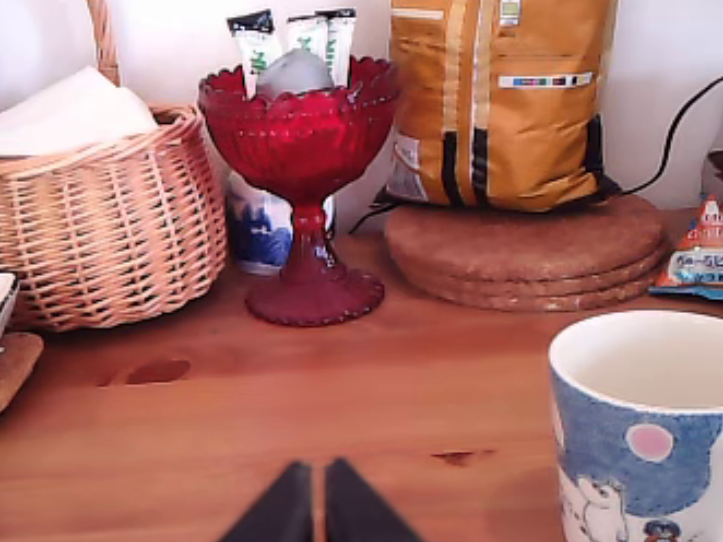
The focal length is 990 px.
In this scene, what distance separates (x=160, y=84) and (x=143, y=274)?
0.605 feet

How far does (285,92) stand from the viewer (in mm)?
575

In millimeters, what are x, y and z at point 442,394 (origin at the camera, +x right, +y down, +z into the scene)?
(42, 65, 527)

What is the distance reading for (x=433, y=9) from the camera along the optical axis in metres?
0.636

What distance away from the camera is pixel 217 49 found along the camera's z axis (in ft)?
2.337

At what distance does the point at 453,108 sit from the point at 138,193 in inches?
8.45

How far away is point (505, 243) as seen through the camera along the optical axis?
63.8cm

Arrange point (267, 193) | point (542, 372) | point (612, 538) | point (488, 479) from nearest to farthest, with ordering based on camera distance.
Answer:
point (612, 538) → point (488, 479) → point (542, 372) → point (267, 193)

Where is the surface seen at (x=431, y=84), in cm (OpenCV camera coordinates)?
(4.6, -12.4, 65.9)

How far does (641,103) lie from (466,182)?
0.162 m

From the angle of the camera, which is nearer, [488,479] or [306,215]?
[488,479]

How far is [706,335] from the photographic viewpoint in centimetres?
40.6

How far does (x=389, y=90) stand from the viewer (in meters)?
0.600

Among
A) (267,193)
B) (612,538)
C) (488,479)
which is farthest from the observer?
(267,193)

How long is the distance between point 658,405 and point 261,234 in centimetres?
34.2

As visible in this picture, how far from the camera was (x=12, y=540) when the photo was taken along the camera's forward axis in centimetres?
43.0

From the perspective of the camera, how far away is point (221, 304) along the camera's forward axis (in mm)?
663

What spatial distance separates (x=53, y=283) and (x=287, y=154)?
0.530 ft

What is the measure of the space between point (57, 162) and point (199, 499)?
224 mm

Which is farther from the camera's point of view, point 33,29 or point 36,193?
point 33,29

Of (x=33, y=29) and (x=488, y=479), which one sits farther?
(x=33, y=29)

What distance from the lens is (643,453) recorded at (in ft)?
1.145

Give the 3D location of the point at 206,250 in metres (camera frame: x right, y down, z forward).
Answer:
(-0.102, -0.014, 0.643)
